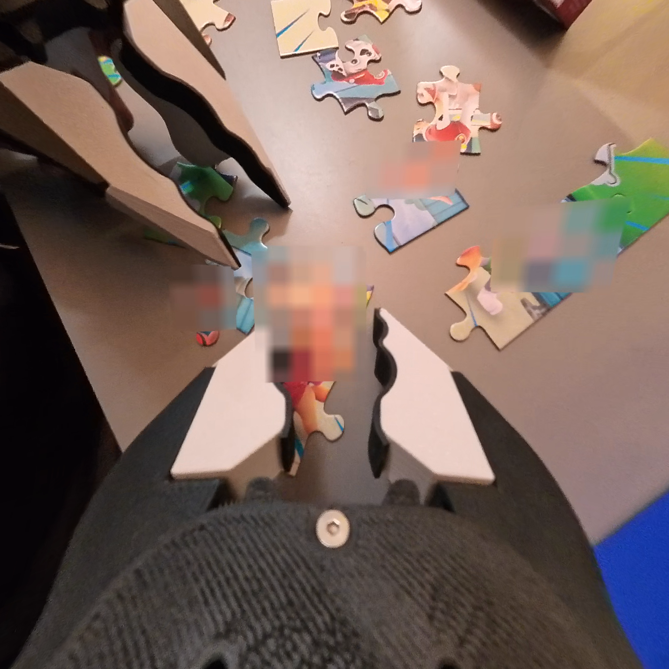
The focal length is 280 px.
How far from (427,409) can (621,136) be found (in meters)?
0.247

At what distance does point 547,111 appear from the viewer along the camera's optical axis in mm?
191

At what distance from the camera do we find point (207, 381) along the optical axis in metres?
0.087

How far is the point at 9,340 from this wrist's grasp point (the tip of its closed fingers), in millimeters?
208

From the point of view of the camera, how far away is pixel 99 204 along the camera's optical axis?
0.186m

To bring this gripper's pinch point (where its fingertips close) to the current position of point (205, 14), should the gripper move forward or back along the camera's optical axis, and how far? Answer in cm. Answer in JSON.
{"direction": "forward", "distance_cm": 6.6}

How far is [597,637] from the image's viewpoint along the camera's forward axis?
4.1cm

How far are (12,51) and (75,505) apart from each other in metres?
0.273

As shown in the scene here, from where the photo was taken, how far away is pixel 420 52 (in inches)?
8.12

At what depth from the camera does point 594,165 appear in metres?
0.182

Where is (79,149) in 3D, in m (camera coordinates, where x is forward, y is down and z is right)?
(0.110, -0.072, -0.099)

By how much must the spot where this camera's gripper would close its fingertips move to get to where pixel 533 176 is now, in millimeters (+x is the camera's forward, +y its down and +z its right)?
(29, -88, 129)

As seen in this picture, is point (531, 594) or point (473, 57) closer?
point (531, 594)

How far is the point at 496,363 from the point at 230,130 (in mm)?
190

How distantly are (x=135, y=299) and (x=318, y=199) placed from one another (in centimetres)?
13.0

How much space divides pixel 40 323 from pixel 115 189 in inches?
5.50

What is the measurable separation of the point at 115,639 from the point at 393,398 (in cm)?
6.8

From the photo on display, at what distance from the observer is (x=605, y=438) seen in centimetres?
14.7

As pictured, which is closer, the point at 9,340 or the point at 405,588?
the point at 405,588

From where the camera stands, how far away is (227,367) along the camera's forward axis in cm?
9.3

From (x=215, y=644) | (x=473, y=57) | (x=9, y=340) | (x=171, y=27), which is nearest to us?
(x=215, y=644)

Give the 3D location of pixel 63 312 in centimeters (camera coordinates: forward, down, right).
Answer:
(17.1, -1.3, -16.5)

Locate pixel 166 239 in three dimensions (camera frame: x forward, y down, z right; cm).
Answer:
(17.9, -6.0, -10.7)

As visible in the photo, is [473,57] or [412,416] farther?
[473,57]

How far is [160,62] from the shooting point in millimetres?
125

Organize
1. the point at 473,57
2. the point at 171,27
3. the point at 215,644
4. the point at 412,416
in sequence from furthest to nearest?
the point at 473,57, the point at 171,27, the point at 412,416, the point at 215,644

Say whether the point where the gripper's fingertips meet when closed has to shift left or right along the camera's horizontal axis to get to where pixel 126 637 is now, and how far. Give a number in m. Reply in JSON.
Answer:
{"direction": "left", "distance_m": 0.029}
